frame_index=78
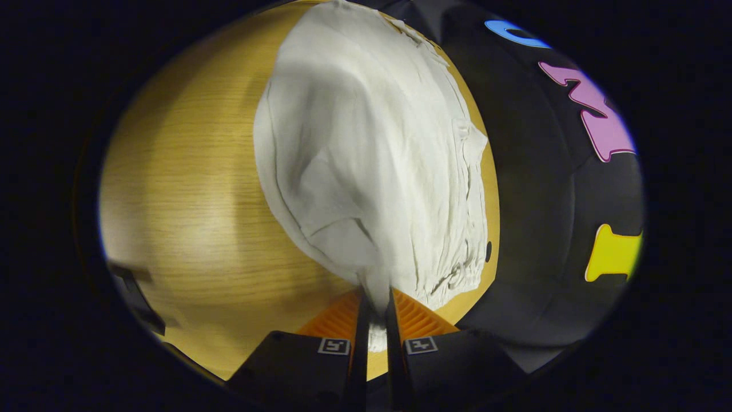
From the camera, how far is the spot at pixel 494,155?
423 mm
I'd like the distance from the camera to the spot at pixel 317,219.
106 mm
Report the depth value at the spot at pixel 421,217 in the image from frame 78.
161 mm
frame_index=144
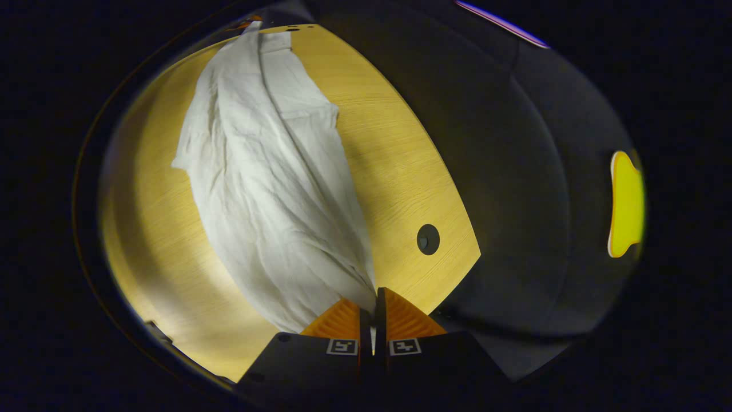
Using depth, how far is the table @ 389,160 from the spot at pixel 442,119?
135 mm
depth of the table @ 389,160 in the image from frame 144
278 mm
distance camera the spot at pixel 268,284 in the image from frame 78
98 mm
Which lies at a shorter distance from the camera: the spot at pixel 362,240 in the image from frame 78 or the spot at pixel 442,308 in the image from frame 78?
The spot at pixel 362,240 in the image from frame 78
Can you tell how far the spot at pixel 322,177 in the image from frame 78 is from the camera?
105 mm
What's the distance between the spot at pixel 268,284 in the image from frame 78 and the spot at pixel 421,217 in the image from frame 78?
138 mm
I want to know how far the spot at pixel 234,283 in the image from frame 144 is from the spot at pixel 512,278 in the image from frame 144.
485 mm
